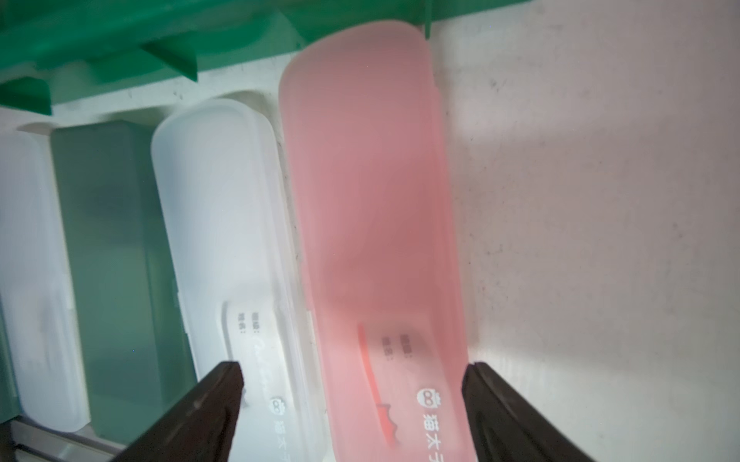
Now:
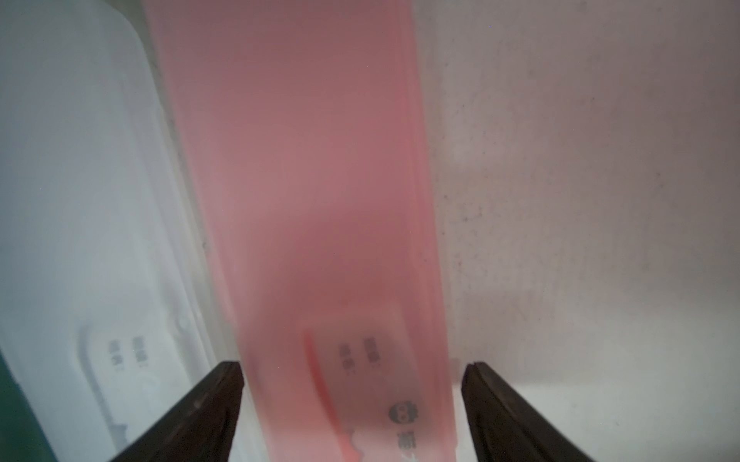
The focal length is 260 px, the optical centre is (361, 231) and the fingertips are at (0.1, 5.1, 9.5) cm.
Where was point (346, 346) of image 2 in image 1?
[387, 338]
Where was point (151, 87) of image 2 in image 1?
[276, 156]
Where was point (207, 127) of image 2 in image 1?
[307, 182]
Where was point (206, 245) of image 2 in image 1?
[298, 257]
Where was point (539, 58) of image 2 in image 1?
[548, 132]
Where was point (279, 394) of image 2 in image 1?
[337, 367]
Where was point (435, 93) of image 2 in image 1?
[463, 159]
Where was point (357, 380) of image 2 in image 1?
[394, 366]
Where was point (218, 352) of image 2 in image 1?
[301, 331]
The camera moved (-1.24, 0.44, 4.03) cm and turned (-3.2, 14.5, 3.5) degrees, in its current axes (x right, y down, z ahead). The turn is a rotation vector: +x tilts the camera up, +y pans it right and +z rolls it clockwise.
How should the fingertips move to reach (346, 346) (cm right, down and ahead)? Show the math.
Same point in image 1: (387, 338)
Lens distortion: small
Without the rotation = (387, 338) rotated by (3.2, -14.5, -3.5) degrees = (327, 322)
Shift in y = 322 - 346 = -24 px
Pixels from centre = 322 - 231 = 91 px
Depth = (focal length * move down - pixels from centre * move ahead) / shift = (260 * 0.44 - 91 * 4.03) / (-24) = (114.4 - 366.73) / (-24) = -252.33 / (-24) = 10.5 cm
Right of the camera: about -0.6 cm
Down from the camera: about 4.3 cm
From the fingertips = (right, down, depth) - fingertips = (-0.6, 4.3, 10.5) - (0.1, 5.1, 9.5) = (-0.7, -0.8, 1.0) cm
Between the fingers? maybe
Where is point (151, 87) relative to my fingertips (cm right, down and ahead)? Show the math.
Same point in image 1: (276, 156)
Lens distortion: small
Without the rotation = (276, 156) rotated by (3.2, -14.5, -3.5) degrees = (186, 137)
Shift in y = 137 - 87 = 50 px
Pixels from centre = 137 - 231 = -94 px
Depth = (focal length * move down - pixels from centre * move ahead) / shift = (260 * 0.44 - (-94) * 4.03) / 50 = (114.4 - (-378.82)) / 50 = 493.22 / 50 = 9.9 cm
Right of the camera: about -8.0 cm
Down from the camera: about -5.1 cm
From the fingertips = (right, down, depth) - fingertips = (-8.0, -5.1, 9.9) - (0.1, 5.1, 9.5) = (-8.1, -10.2, 0.4) cm
Between the fingers? no
